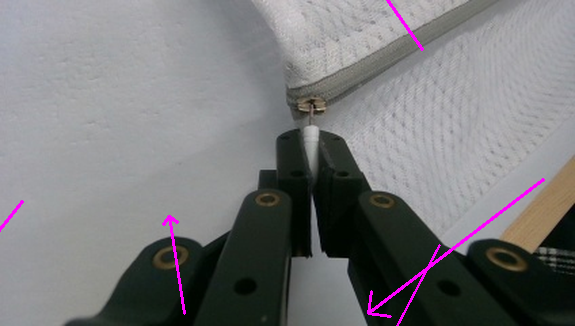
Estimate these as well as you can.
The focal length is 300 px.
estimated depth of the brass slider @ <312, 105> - 3.9 inches.
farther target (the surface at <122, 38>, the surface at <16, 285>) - The surface at <122, 38>.
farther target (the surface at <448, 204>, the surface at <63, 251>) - The surface at <448, 204>.
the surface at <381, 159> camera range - 5.4 inches.
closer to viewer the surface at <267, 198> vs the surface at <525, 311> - The surface at <525, 311>.
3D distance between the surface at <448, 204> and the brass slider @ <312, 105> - 3.7 inches.
